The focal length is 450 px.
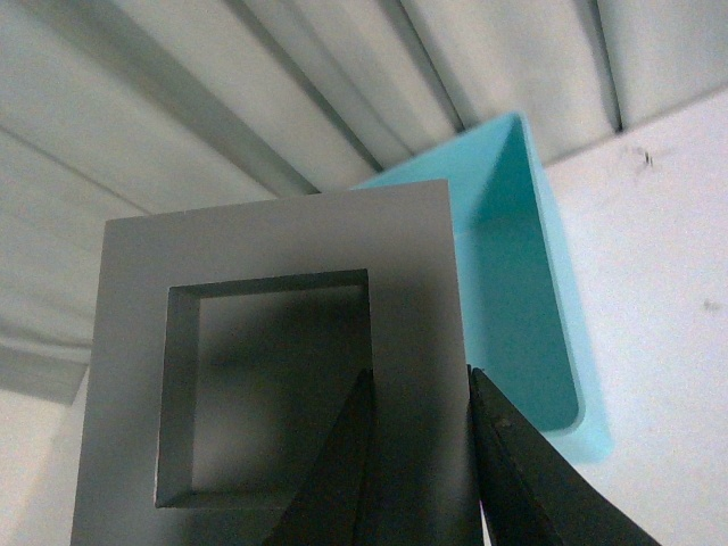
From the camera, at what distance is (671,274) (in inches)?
12.83

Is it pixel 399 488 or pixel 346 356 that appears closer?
pixel 399 488

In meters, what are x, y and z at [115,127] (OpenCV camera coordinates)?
(-0.212, -0.128, 0.382)

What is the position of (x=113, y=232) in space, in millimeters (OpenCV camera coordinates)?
(-61, -11, 109)

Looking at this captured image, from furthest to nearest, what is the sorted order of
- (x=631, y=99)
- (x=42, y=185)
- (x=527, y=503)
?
1. (x=42, y=185)
2. (x=631, y=99)
3. (x=527, y=503)

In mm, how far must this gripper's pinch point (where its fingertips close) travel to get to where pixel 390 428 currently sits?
13

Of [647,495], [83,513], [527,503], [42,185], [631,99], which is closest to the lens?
[527,503]

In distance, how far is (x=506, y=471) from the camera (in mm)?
74

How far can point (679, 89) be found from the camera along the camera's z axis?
1.168 feet

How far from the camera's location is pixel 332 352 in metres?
0.109

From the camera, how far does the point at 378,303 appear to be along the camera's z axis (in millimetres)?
97

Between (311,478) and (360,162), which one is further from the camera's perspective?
(360,162)

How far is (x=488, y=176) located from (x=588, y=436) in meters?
0.242

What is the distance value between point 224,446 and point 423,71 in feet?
1.063

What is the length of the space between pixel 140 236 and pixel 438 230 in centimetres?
7.0

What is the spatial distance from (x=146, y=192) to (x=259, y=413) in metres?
0.401

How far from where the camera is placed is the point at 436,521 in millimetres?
84

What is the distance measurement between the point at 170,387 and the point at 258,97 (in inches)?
12.06

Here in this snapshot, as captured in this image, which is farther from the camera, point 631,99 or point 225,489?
point 631,99

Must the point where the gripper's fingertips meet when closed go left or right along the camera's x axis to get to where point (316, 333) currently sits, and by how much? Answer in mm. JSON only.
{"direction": "left", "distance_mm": 20}

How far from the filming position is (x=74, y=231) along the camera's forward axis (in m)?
0.495

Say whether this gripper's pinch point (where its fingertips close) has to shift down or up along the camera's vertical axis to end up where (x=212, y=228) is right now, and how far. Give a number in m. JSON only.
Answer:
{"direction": "up", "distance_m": 0.034}

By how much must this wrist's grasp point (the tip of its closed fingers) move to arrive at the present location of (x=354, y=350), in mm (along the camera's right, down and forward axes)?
(-10, -5, 8)

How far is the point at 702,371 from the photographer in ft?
0.936

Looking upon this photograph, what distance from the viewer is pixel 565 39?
32.4 centimetres

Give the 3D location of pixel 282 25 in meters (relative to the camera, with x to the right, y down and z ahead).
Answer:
(-0.056, -0.172, 0.306)

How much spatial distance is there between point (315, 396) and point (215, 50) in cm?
30.3
